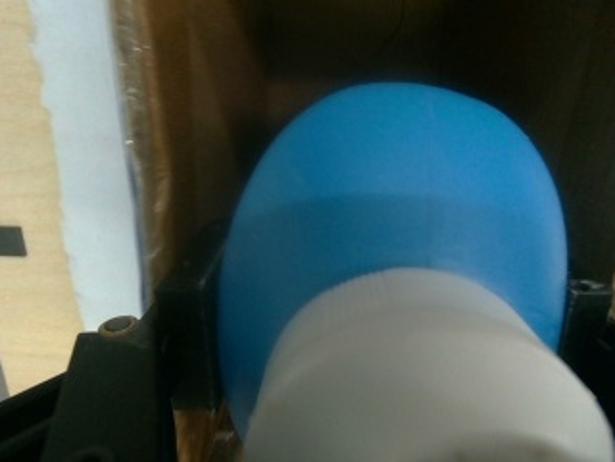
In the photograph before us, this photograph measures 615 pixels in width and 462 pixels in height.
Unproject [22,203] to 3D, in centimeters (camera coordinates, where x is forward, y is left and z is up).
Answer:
(27.6, 18.6, 1.8)

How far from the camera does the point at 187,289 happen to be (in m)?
0.08

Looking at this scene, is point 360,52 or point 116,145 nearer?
point 360,52

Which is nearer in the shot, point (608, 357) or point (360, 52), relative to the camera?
point (608, 357)

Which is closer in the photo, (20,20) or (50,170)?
(20,20)

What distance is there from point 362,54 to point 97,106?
15.0 centimetres

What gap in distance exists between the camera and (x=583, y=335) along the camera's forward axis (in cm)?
9.0

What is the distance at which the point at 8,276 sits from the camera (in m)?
0.29

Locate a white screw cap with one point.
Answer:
(416, 364)

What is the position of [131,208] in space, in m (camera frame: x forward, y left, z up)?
(0.256, 0.107, 0.013)

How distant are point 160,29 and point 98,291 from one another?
242mm

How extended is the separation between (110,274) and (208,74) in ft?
0.67

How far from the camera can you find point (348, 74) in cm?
22.1

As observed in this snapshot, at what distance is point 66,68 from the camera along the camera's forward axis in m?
0.23

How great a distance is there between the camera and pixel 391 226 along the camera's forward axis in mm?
78

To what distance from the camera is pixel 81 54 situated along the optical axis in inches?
9.01

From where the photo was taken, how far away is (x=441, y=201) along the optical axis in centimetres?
7.9

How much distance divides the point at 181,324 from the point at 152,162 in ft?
0.11
